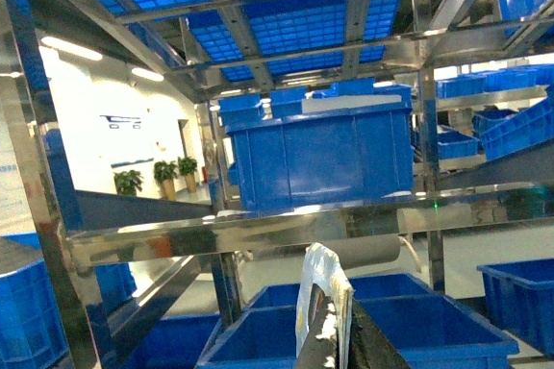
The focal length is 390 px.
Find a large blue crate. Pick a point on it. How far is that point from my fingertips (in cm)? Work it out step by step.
Where the fingertips would meet: at (338, 310), depth ~ 10.0 cm
Large blue crate: at (347, 153), depth ~ 71.9 cm
Ahead = object depth - fingertip depth = 71.9 - 10.0 = 61.9 cm
Right of the fingertips ~ 7.0 cm
Down from the fingertips ~ -15.1 cm
Distance = sqrt(ahead**2 + right**2 + down**2) = sqrt(61.9**2 + 7.0**2 + (-15.1)**2) = 64.1 cm
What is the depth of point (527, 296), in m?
0.927
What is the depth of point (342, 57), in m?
0.933
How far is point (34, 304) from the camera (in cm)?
56.7
